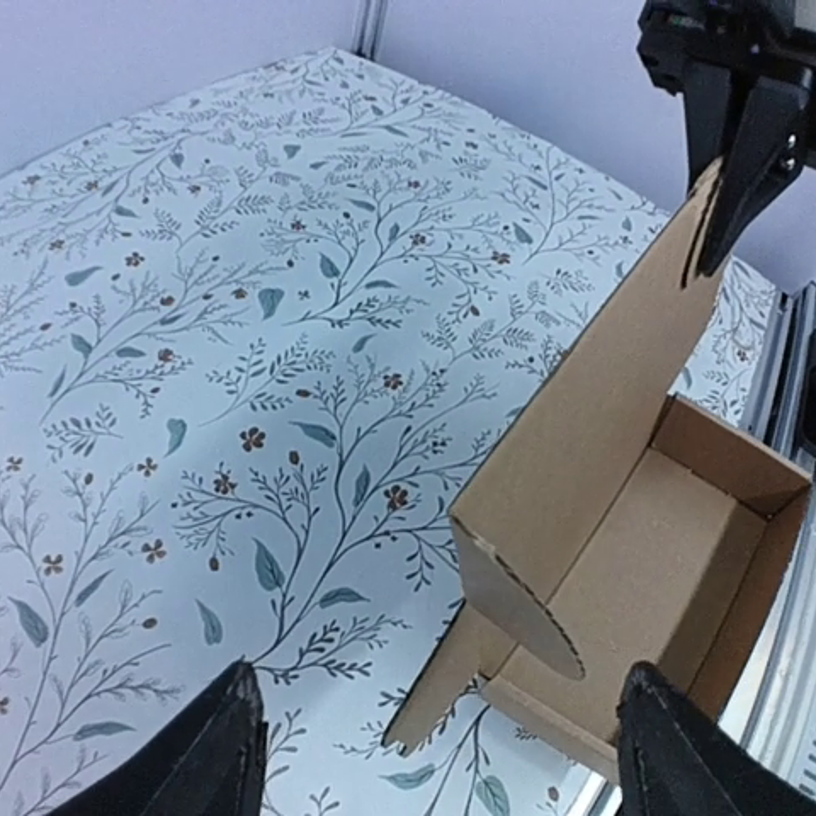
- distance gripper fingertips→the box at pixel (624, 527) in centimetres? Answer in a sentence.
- Right now, the box is 23.2 cm from the gripper tips.
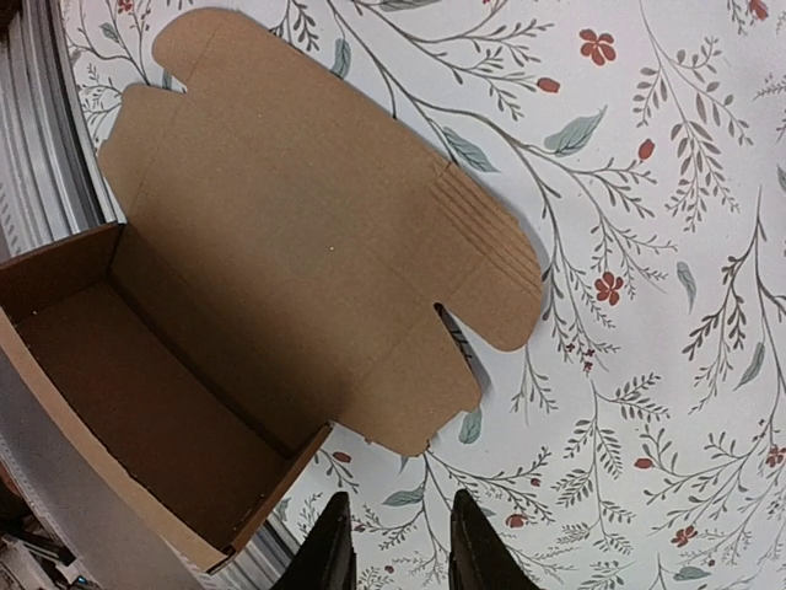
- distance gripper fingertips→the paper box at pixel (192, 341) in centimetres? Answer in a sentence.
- Right now, the paper box is 18.6 cm from the gripper tips.
